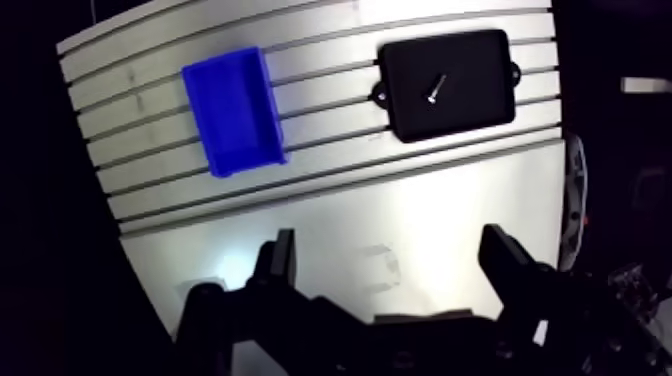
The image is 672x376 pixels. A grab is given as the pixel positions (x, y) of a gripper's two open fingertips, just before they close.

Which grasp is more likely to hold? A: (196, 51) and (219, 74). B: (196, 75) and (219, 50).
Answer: A

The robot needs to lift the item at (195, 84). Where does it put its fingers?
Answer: [[188, 117], [220, 111]]

